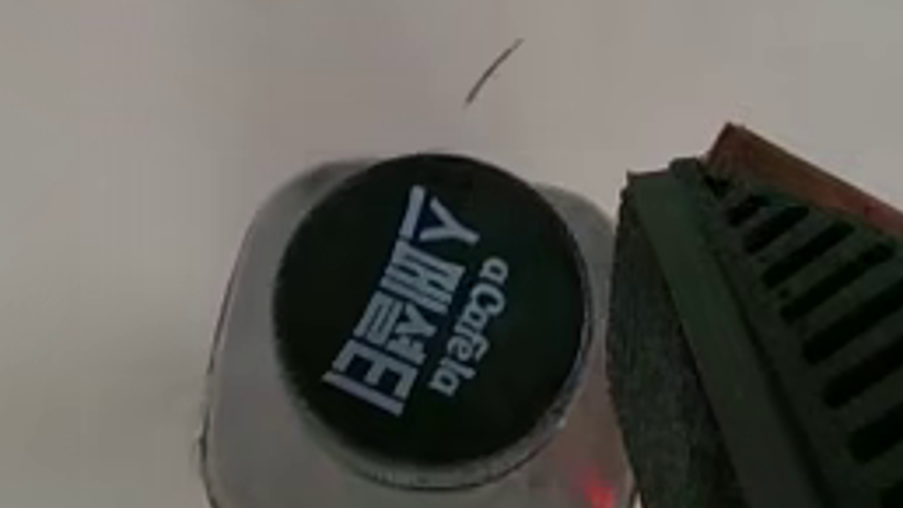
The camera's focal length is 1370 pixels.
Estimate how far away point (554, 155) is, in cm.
34.1
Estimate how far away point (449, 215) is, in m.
0.169
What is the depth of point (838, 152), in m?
0.336
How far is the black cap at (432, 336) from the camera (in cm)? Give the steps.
Real span ≈ 3.9 cm
Edges: (432, 155), (432, 481)
Apparent span = 481 − 155 = 326 px
Distance = focal length × real span / apparent span = 1370 × 3.9 / 326 = 16.4 cm
